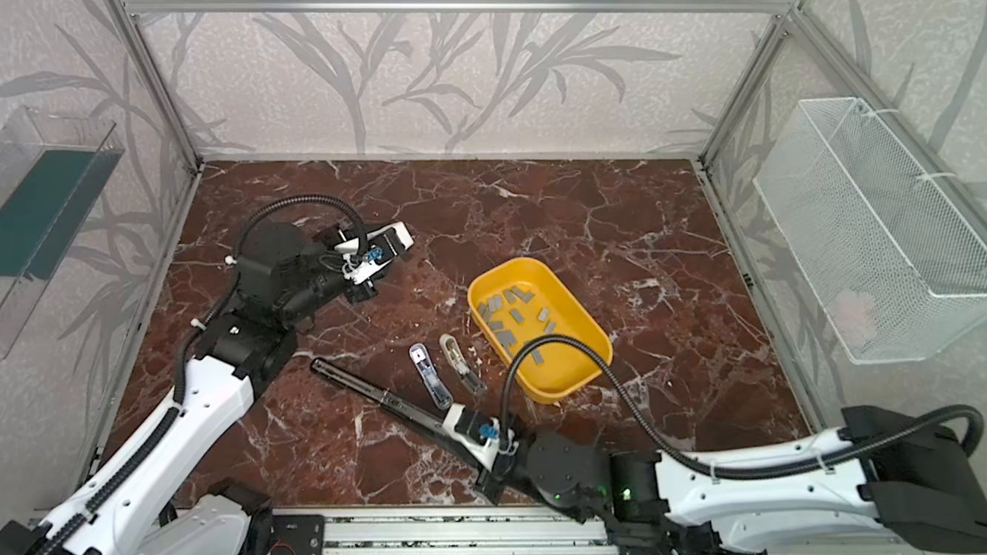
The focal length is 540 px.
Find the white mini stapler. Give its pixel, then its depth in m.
(459, 361), 0.907 m
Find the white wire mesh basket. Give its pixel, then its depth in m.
(921, 290), 0.609 m
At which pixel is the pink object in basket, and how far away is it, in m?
(856, 312), 0.745 m
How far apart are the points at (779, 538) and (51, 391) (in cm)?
98.7
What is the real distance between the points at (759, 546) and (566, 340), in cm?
32.9
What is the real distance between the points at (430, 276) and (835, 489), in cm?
68.4
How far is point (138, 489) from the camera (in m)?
0.43
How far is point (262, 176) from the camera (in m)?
1.21
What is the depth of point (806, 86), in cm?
98.7
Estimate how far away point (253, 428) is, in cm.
86.3
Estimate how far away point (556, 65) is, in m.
1.10
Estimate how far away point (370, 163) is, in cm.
124.4
